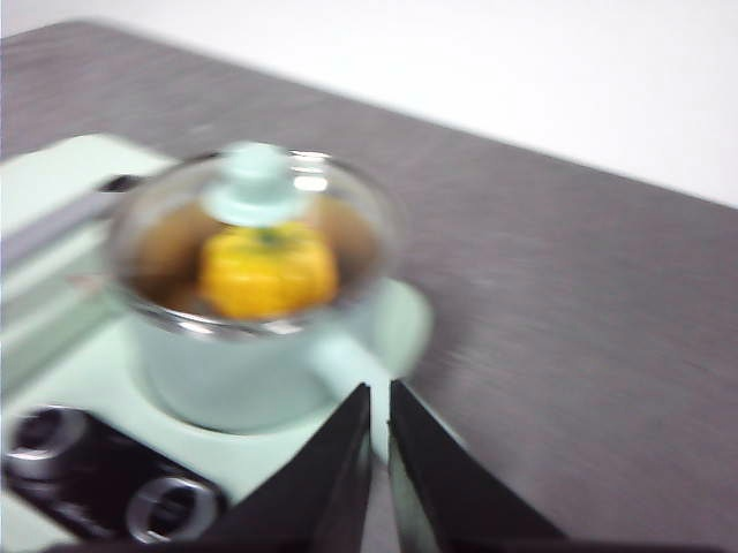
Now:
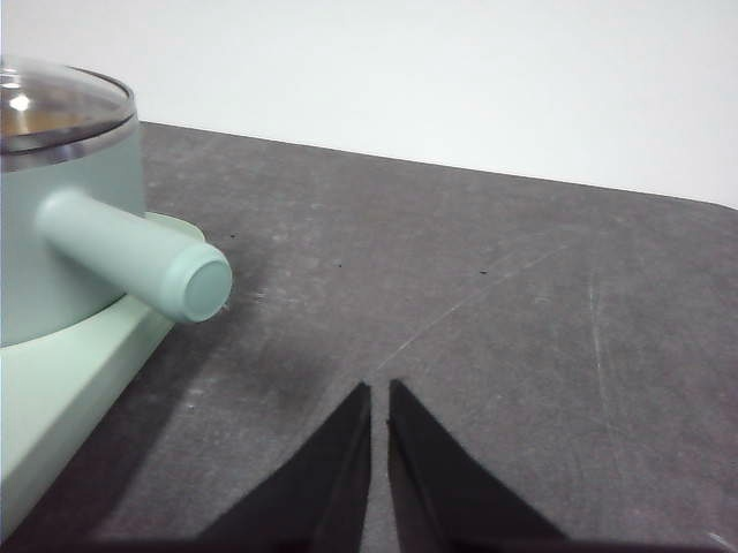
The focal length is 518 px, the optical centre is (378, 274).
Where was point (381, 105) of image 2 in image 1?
[623, 121]
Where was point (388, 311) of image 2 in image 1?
[584, 407]
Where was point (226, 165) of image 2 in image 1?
[445, 173]
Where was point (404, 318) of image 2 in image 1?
[600, 420]
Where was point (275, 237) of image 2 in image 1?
[483, 282]
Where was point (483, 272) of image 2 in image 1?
[702, 372]
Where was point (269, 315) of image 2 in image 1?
[466, 385]
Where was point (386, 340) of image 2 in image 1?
[577, 446]
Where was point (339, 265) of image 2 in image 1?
[541, 332]
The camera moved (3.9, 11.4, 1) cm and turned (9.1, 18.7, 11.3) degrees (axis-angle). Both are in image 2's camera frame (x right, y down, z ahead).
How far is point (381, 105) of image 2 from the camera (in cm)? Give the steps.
In image 1: (623, 121)
Lens distortion: small
Without the rotation = (623, 121) rotated by (-9.1, -18.7, -11.3) degrees = (412, 192)
Disparity in y = 192 − 105 = 87 px
Pixels from centre = 192 − 274 = -82 px
Depth = (focal length × move down − pixels from centre × move ahead) / disparity = (518 × 11.4 − (-82) × 1) / 87 = (5905.2 − (-82)) / 87 = 5987.2 / 87 = 68.8 cm
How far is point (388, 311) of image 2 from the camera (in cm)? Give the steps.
In image 1: (584, 407)
Lens distortion: small
Without the rotation = (584, 407) rotated by (-9.1, -18.7, -11.3) degrees = (440, 458)
Disparity in y = 458 − 311 = 147 px
Pixels from centre = 458 − 274 = 184 px
Depth = (focal length × move down − pixels from centre × move ahead) / disparity = (518 × 11.4 − 184 × 1) / 147 = (5905.2 − 184) / 147 = 5721.2 / 147 = 38.9 cm
